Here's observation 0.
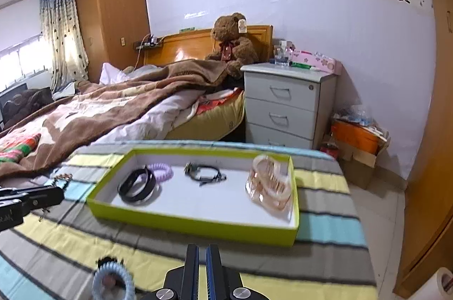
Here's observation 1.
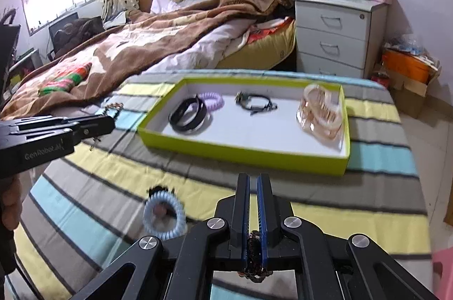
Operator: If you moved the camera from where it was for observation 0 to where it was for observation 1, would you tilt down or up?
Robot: Down
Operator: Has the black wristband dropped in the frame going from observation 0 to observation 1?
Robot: No
